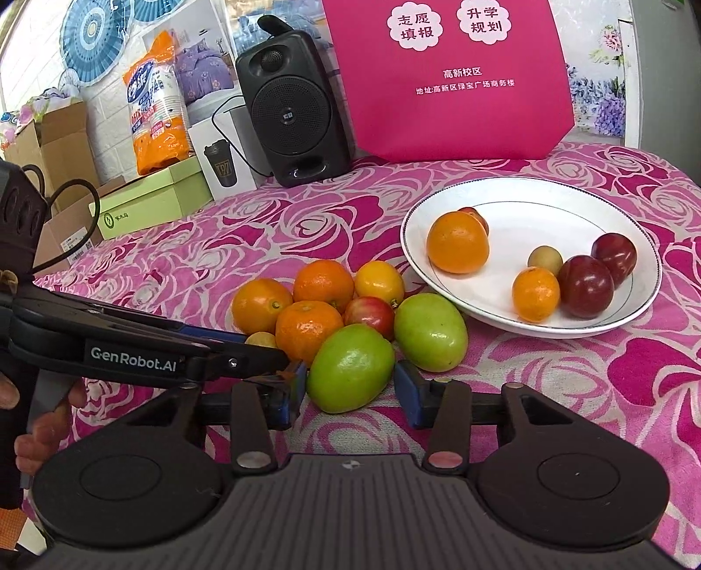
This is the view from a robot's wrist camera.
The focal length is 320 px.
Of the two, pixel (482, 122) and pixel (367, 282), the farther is pixel (482, 122).
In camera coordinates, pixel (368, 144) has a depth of 40.1 centimeters.
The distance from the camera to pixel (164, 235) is 44.2 centimeters.
